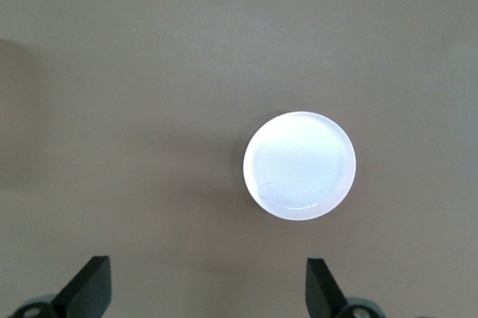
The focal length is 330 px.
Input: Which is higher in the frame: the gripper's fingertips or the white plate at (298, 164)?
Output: the white plate at (298, 164)
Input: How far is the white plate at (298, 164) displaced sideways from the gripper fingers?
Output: right 12.4 cm
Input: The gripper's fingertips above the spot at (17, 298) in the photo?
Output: yes
